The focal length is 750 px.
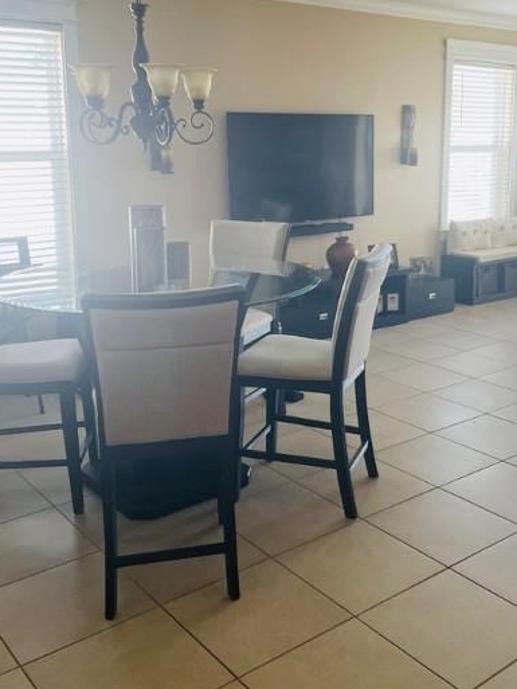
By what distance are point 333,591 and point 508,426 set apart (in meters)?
1.71

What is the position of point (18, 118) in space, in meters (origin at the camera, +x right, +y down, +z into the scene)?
(-1.37, -1.29, 4.26)

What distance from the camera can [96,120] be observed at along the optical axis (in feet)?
14.7

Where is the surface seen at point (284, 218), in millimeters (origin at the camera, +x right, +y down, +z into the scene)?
(189, -933, 5452)

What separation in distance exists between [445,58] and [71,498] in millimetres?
4996

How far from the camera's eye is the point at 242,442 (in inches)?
140

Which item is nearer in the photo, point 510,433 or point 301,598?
point 301,598

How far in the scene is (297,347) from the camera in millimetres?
3097

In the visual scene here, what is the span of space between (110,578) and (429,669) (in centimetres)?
97

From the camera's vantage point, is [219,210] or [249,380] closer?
[249,380]

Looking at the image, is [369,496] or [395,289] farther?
[395,289]

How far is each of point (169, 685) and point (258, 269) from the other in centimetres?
215

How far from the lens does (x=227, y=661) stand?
2194 millimetres

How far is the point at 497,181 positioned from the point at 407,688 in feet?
19.5

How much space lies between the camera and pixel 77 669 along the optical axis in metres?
2.19

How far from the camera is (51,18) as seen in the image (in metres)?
4.23

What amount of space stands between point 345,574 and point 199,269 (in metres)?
2.24

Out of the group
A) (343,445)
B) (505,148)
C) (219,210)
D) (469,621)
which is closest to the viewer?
(469,621)

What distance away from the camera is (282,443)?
3.67m

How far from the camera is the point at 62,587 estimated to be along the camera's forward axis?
2571mm

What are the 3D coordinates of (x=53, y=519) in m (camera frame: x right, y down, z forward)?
(-0.79, 0.67, 3.03)

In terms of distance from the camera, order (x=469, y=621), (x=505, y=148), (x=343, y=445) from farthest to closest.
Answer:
1. (x=505, y=148)
2. (x=343, y=445)
3. (x=469, y=621)

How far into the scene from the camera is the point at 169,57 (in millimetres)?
4730
